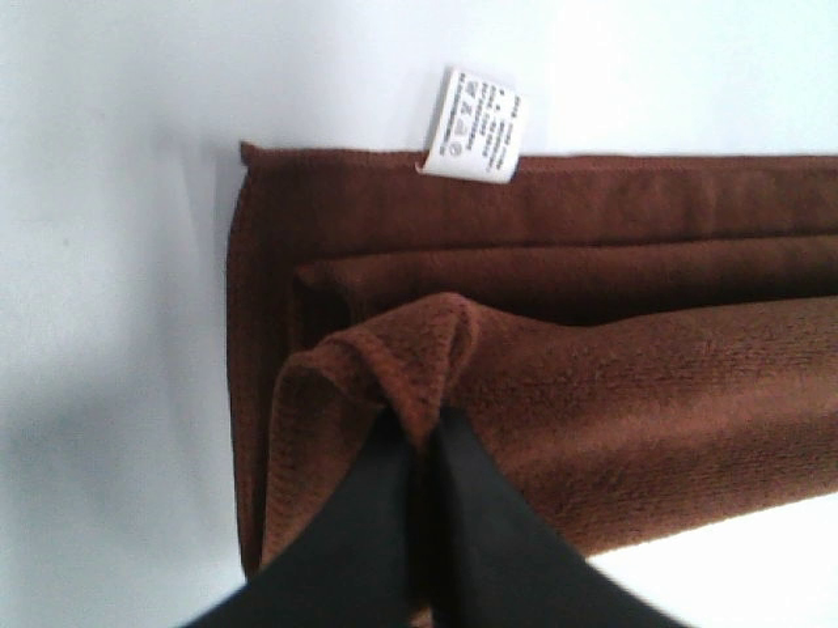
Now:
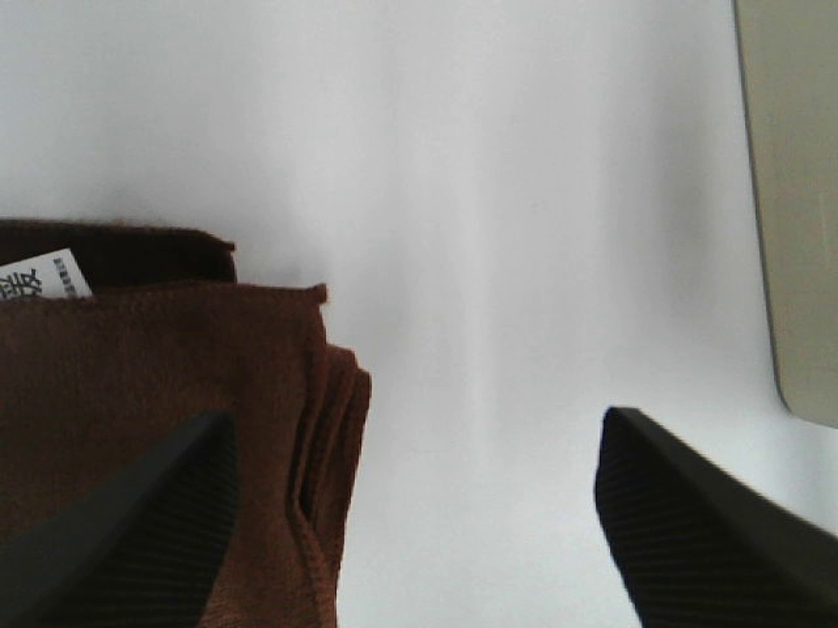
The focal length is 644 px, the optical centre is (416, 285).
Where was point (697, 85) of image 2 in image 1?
out of view
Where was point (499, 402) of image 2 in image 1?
out of view
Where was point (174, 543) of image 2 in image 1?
on the gripper
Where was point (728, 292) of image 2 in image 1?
out of view
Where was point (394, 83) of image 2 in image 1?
out of view
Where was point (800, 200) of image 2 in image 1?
out of view
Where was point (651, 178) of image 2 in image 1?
out of view
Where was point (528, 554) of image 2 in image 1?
out of view
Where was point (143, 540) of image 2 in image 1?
on the gripper
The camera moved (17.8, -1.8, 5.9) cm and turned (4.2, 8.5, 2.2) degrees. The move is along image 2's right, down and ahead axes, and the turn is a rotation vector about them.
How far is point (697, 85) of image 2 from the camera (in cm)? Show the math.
Same point in image 1: out of view, so can't triangulate
Depth ≈ 36.6 cm
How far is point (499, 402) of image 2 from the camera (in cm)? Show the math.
Same point in image 1: out of view, so can't triangulate
Depth ≈ 29.1 cm
